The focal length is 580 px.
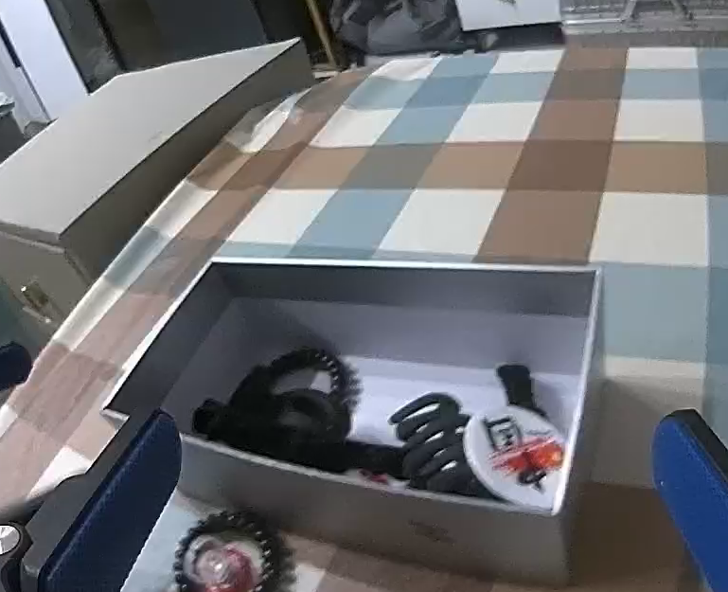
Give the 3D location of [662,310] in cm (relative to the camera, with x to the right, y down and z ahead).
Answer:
(14.0, 0.9, 25.0)

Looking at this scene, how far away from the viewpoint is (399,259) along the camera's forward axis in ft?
1.126

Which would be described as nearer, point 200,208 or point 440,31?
point 200,208

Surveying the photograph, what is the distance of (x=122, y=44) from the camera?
2.323m

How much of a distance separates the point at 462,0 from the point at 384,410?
1.608 metres

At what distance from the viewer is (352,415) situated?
26.1 centimetres

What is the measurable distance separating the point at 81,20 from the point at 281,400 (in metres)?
2.775

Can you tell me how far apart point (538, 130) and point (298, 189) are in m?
0.187

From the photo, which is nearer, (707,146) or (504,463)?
(504,463)

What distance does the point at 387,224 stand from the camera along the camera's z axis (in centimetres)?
37.4

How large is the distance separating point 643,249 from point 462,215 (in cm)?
11.6

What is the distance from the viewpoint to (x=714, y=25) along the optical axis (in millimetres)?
1042

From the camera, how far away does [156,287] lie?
1.324ft

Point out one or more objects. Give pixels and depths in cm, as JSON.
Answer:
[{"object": "box", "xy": [479, 525], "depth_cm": 15.4}, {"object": "round white badge", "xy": [512, 456], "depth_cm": 17.9}, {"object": "black coil", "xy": [435, 425], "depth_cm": 19.6}]

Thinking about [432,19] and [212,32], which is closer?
[432,19]

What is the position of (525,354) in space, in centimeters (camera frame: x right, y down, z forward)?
(6.7, 2.5, 23.7)

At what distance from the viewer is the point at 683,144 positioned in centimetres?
33.7

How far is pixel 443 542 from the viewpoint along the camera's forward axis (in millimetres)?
173
